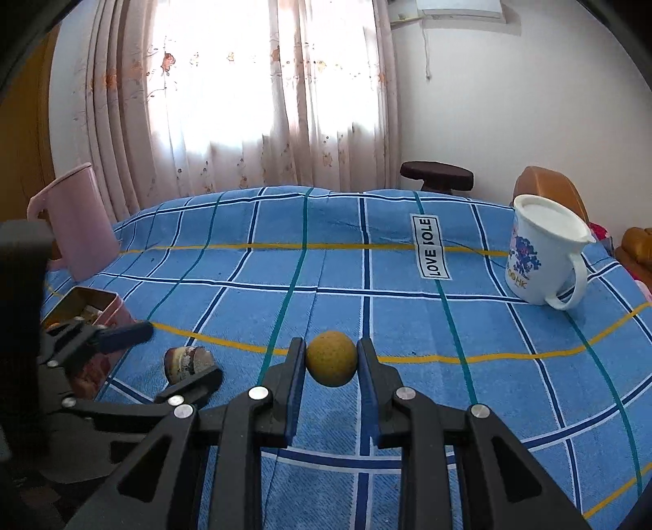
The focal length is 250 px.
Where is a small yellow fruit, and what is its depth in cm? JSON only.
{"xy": [331, 364], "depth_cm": 10.6}
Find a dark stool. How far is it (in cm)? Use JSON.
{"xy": [437, 173], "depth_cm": 159.5}
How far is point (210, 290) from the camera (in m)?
0.260
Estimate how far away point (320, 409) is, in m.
0.147
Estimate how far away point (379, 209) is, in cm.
30.2
